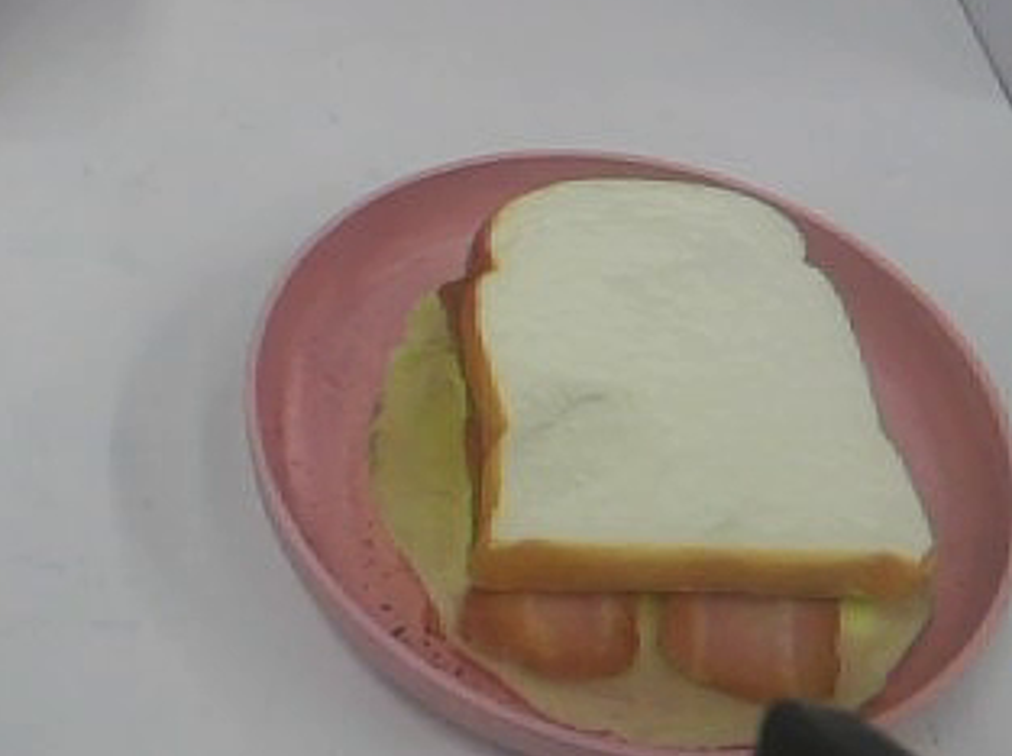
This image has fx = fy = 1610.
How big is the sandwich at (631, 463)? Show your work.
Actual size ≈ 15.9 cm
Endpoints: (524, 195), (743, 740)
Size in the image = √((743 - 524)² + (740 - 195)²) = 587 px
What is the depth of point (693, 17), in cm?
60.7
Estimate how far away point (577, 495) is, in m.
0.384
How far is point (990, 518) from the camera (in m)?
0.423
